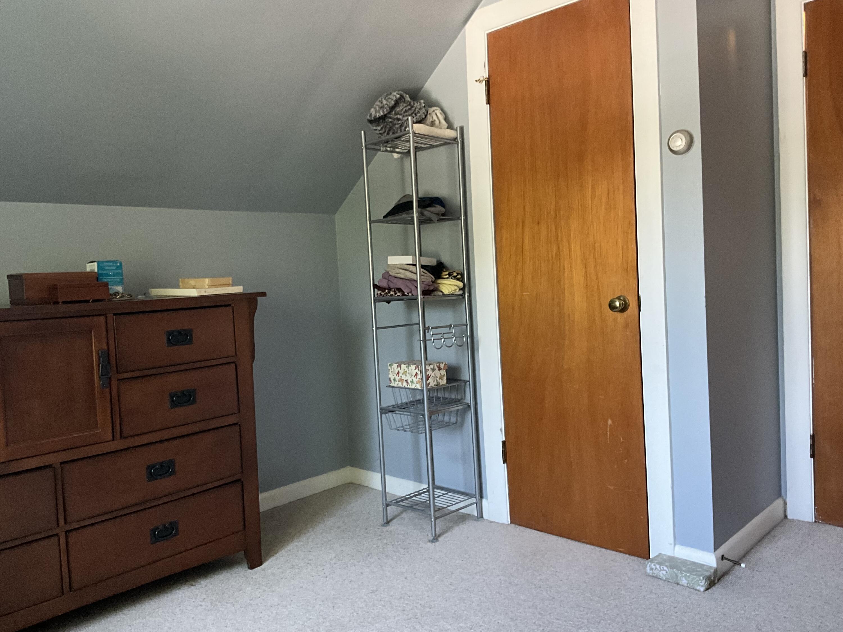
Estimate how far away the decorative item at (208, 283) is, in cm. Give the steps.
Endpoints: (179, 283), (232, 282)
True size ~ 20.7 cm
Apparent size = sqrt((232 - 179)**2 + (283 - 282)**2) = 53 px
Focal length ~ 710 px
Depth = focal length * true size / apparent size = 710 * 20.7 / 53 = 277.3 cm
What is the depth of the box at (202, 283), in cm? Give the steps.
Endpoints: (179, 283), (232, 282)
True size ~ 20.7 cm
Apparent size = sqrt((232 - 179)**2 + (283 - 282)**2) = 53 px
Depth = focal length * true size / apparent size = 710 * 20.7 / 53 = 277.3 cm
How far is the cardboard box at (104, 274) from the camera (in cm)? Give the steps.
Endpoints: (86, 270), (122, 270)
True size ~ 13.1 cm
Apparent size = 122 - 86 = 36 px
Depth = focal length * true size / apparent size = 710 * 13.1 / 36 = 258.4 cm
